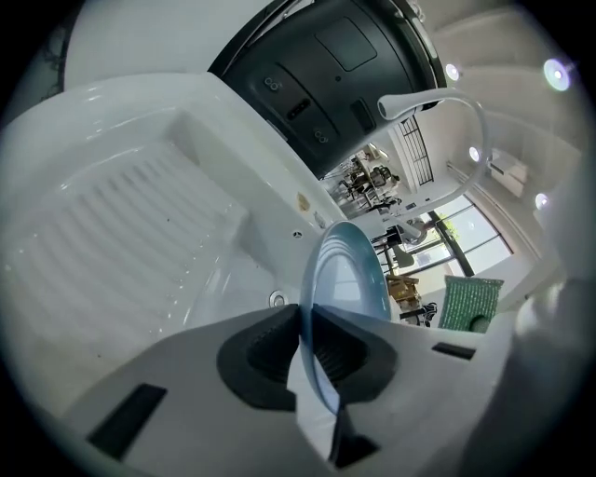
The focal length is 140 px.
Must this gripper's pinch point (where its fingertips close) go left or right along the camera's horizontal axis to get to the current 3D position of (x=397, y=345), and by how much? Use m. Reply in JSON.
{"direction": "right", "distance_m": 0.036}

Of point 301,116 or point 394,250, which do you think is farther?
point 394,250

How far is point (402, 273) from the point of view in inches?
167.88

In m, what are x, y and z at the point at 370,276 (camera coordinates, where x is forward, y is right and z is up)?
(0.189, 0.101, -0.059)

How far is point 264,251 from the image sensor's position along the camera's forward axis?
0.302m

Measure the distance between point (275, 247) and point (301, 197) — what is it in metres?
0.120

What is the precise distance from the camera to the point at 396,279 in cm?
364.4

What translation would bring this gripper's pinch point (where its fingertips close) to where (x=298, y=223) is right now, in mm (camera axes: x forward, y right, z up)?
(148, -14, 78)

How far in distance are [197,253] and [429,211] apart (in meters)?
6.957

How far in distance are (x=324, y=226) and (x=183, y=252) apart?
10.05 inches

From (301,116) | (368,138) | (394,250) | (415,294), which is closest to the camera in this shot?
(301,116)

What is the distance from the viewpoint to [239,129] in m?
0.186

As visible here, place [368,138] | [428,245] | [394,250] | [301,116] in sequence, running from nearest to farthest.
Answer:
[301,116] < [368,138] < [394,250] < [428,245]

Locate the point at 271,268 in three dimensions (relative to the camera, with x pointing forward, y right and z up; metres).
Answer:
(0.338, -0.075, -0.081)

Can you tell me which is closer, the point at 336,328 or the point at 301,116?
the point at 336,328

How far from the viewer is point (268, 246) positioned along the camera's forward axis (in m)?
0.295

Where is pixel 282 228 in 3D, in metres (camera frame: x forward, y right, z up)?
(0.266, -0.036, 0.014)

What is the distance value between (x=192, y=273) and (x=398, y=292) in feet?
15.284

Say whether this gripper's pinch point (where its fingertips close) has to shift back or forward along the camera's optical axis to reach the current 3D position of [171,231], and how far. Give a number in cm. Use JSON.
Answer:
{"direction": "forward", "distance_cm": 2.1}

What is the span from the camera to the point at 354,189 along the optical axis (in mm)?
3442

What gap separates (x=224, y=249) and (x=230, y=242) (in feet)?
0.045

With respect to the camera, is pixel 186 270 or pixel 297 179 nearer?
pixel 186 270

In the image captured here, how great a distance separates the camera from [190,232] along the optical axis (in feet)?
0.496

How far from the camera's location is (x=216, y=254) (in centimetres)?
17.9

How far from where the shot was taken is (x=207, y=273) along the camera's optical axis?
6.51 inches

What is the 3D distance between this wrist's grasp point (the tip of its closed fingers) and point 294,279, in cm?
27.3

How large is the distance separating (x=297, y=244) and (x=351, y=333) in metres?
0.236
